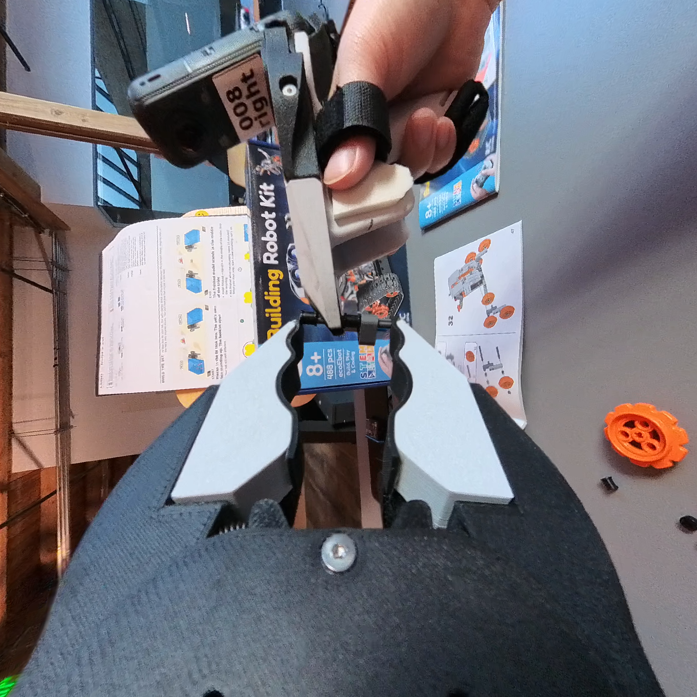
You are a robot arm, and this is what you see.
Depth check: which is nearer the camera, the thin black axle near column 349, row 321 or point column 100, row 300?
The thin black axle near column 349, row 321, I think.
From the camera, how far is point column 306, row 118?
13 centimetres from the camera.
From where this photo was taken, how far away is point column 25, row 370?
It's 354 centimetres away.
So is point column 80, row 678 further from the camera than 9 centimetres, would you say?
No.
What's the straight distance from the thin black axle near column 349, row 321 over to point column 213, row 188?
~469 centimetres
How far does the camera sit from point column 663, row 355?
Somewhere near 18 centimetres.
